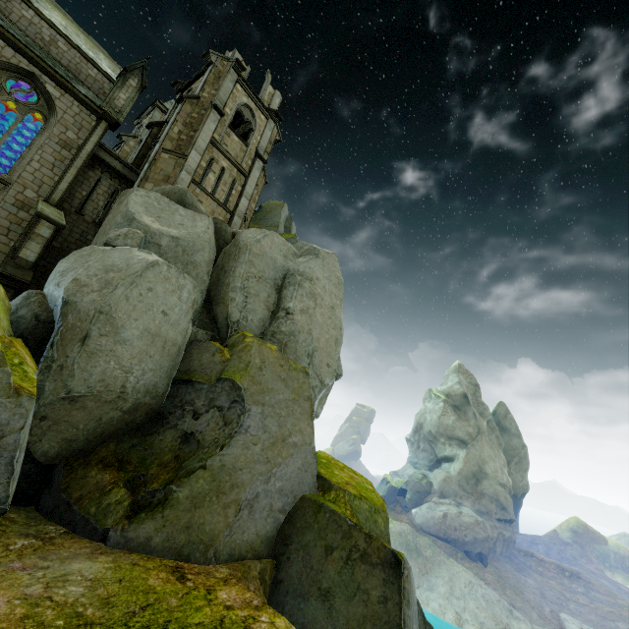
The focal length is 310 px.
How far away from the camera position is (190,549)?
7.54 metres

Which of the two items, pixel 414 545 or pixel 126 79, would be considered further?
pixel 414 545

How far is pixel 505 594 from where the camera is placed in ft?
111

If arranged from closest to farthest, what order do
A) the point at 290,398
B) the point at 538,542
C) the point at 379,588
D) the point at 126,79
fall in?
1. the point at 379,588
2. the point at 290,398
3. the point at 126,79
4. the point at 538,542

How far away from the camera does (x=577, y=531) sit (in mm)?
55562

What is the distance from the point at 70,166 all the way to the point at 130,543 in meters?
17.4

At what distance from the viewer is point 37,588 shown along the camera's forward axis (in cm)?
528

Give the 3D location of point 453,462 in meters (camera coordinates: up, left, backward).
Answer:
(-23.22, -21.83, -49.38)

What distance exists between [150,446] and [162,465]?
3.01 ft

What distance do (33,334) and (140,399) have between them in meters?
3.30

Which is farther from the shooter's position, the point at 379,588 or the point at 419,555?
the point at 419,555

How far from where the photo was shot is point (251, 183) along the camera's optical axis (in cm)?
2267

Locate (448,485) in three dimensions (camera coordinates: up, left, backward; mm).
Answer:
(-24703, -19435, -45562)

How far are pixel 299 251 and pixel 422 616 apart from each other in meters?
18.2

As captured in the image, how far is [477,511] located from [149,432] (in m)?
48.3

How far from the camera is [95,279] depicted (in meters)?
9.38

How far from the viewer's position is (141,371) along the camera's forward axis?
31.7 ft

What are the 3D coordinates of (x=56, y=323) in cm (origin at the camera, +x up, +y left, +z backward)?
(-27, 743, -906)

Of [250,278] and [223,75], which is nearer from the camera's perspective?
[250,278]

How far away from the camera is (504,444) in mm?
57719

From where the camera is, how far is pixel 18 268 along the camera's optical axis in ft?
38.4

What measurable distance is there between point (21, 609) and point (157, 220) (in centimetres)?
1275

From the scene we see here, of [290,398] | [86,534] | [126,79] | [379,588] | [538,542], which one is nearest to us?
[86,534]
